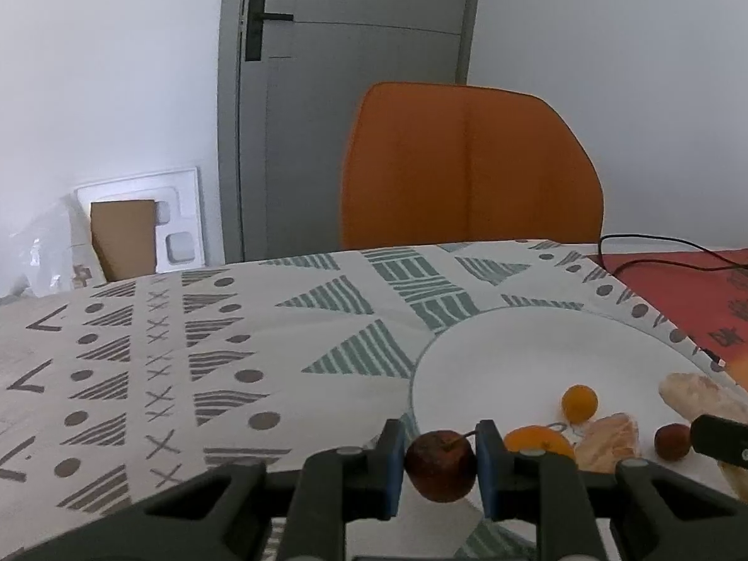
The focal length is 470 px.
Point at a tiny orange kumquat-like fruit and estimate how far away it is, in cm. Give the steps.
Pixel: (578, 402)
Edges: (579, 384), (579, 425)
Apparent span = 425 - 384 = 41 px
Physical span ≈ 2.6 cm
Distance from the camera = focal length * physical span / apparent span = 470 * 2.6 / 41 = 29.8 cm
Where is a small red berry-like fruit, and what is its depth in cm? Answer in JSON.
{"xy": [673, 440], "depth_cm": 25.4}
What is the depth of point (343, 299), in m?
0.379
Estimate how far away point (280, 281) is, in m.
0.398
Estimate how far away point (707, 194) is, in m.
0.838
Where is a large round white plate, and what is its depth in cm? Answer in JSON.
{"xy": [511, 347], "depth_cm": 31.6}
